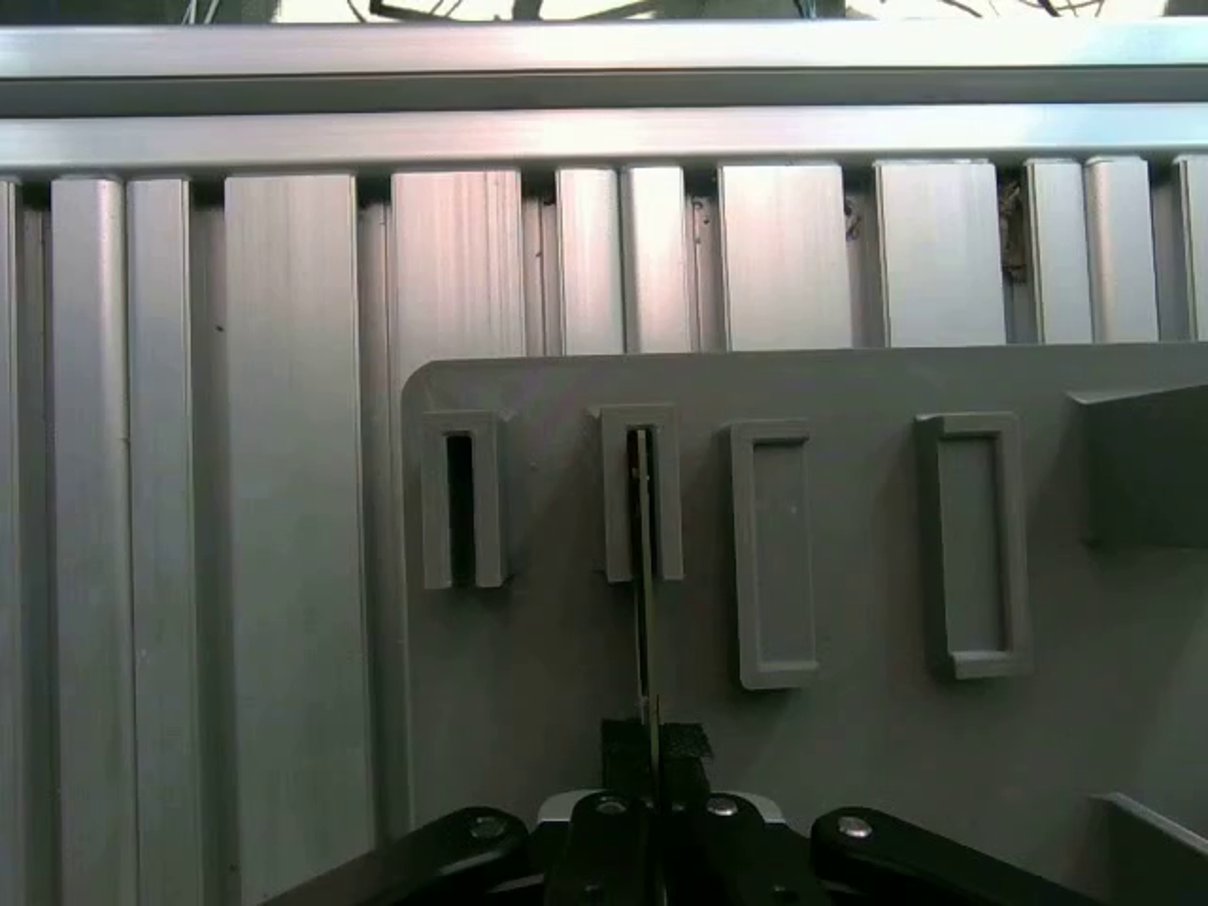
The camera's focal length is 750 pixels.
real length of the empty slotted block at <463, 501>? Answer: 3.4 centimeters
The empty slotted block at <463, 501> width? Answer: 1.6 centimeters
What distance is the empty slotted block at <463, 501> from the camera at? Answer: 15.2 centimeters
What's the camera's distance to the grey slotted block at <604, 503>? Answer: 15.6 centimeters
